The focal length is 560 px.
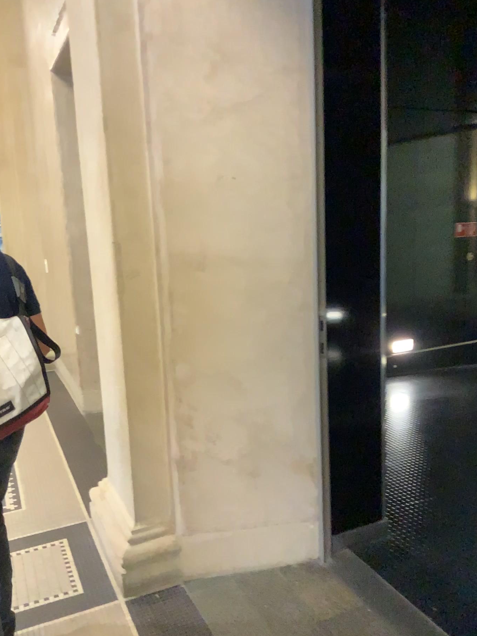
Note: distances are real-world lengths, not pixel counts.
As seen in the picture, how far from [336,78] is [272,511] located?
1.88 meters

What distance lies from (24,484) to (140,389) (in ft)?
4.59

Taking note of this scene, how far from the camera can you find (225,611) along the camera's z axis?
225 cm

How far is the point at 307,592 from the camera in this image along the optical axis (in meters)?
2.36

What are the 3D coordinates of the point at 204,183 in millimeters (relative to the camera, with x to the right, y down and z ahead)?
(-136, -534, 2229)

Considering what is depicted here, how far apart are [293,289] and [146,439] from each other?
2.96 ft

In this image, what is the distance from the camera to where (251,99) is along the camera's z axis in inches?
86.7

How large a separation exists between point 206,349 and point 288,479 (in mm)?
699

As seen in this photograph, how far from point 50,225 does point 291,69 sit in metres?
3.03

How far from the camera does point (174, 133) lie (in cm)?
219

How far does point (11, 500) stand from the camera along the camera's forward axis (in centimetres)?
301

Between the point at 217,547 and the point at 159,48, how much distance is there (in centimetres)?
209

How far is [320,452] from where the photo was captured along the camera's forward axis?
2.49 metres

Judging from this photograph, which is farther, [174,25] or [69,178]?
[69,178]

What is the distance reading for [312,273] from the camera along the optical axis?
2351 mm

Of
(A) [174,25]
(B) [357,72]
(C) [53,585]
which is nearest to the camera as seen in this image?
(A) [174,25]

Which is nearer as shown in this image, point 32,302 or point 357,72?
point 32,302

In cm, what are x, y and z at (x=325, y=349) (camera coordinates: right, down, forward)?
(38, 14, 244)

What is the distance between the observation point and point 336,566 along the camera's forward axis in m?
2.53

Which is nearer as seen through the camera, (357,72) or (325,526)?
(357,72)

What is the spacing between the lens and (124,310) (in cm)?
232

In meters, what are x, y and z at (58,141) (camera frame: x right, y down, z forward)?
(-1.41, -1.39, 4.41)

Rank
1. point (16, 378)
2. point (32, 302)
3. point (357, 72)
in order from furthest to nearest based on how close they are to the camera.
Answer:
1. point (357, 72)
2. point (32, 302)
3. point (16, 378)
